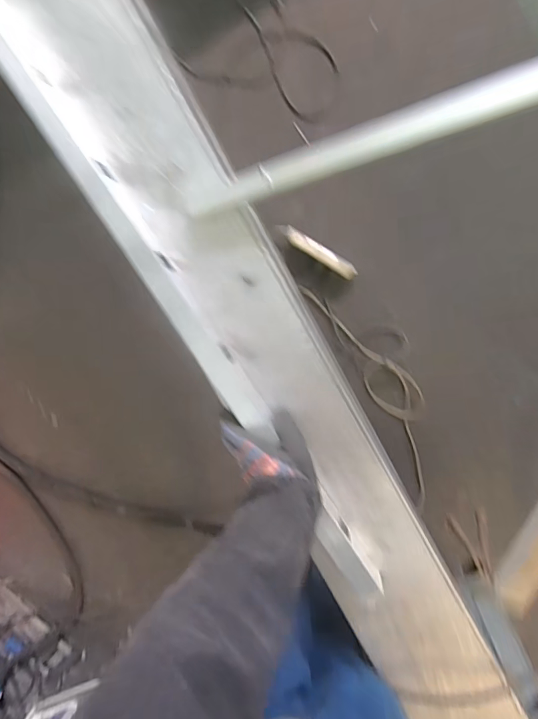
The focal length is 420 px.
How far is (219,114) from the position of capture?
1.088m

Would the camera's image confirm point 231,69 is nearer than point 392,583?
No

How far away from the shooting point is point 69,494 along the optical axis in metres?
1.400

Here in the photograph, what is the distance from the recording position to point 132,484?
1373mm

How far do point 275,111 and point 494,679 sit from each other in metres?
1.210

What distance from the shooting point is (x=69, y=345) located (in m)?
1.269

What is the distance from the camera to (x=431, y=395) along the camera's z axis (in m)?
1.104

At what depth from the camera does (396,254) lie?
1.083 metres

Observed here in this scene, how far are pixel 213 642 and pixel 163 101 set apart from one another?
55.1 centimetres

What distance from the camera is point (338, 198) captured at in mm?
1085

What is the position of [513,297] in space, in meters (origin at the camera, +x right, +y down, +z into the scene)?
(0.572, -0.146, 0.994)

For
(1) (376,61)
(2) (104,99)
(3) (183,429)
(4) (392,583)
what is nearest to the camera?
(2) (104,99)

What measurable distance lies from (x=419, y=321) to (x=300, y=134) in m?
0.576

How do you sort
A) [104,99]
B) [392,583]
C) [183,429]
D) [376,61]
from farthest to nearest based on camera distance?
[183,429]
[376,61]
[392,583]
[104,99]

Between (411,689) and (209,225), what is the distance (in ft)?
2.239

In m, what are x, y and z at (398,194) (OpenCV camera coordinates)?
(0.319, -0.408, 1.025)

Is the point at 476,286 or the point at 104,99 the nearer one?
the point at 104,99

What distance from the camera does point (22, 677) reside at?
1.499m

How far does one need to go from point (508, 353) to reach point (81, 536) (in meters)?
1.412

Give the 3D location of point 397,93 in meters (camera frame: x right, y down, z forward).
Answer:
(0.308, -0.639, 0.985)

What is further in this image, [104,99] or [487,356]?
[487,356]

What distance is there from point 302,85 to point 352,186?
290 millimetres

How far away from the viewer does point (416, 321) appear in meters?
1.096
